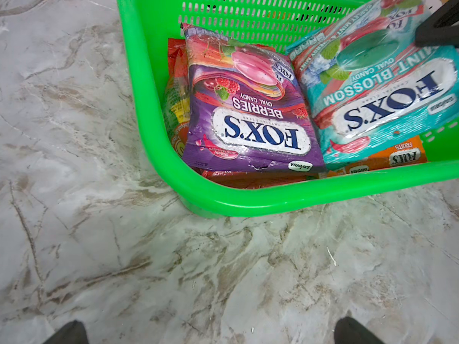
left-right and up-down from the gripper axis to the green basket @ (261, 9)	Right by 0.06 m and up by 0.13 m.
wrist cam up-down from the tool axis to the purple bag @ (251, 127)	Up by 0.04 m.
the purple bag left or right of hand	Right.
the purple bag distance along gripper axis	0.14 m.
